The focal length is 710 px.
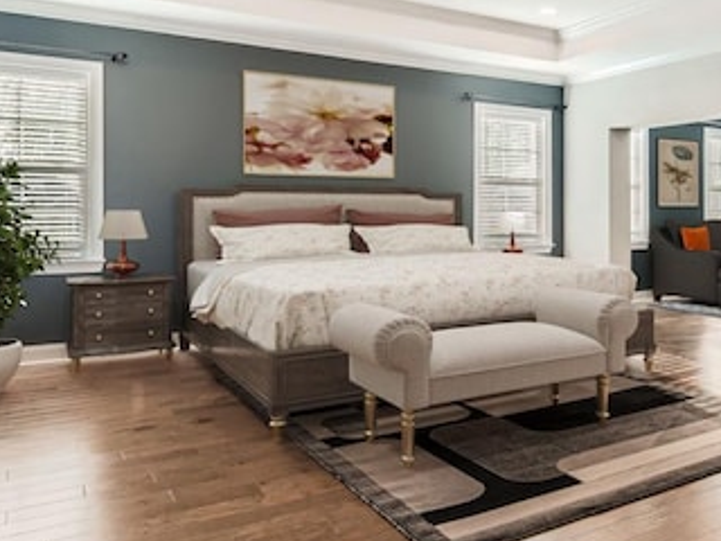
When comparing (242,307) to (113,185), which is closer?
(242,307)

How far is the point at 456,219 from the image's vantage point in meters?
6.73

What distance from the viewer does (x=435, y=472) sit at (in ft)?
9.87

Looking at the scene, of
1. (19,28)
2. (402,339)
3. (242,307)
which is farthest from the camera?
(19,28)

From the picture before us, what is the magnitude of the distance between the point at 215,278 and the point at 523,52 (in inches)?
136

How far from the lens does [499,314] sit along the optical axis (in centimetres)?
415

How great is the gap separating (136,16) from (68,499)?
149 inches

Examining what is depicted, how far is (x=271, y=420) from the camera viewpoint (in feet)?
12.2

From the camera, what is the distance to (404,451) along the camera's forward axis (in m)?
3.15

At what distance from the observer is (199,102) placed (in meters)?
5.91

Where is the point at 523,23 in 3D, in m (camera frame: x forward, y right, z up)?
(6.19, 1.49, 2.25)

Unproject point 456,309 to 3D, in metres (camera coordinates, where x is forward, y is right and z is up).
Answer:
(4.04, 0.56, -0.22)

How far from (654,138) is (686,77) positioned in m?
2.24

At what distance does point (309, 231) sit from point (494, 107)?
2.62m

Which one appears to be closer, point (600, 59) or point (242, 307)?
point (242, 307)

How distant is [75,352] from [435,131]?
356 cm

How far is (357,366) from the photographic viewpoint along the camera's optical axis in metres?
3.44

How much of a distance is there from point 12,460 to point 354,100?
3999mm

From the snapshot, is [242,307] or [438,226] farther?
[438,226]

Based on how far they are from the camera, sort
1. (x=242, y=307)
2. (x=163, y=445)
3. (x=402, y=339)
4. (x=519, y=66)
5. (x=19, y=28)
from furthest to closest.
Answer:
(x=519, y=66) > (x=19, y=28) > (x=242, y=307) > (x=163, y=445) > (x=402, y=339)

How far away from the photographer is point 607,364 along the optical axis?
349cm

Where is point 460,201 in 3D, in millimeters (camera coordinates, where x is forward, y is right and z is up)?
(6864, 1001, 677)

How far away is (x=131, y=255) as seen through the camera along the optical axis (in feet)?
19.1
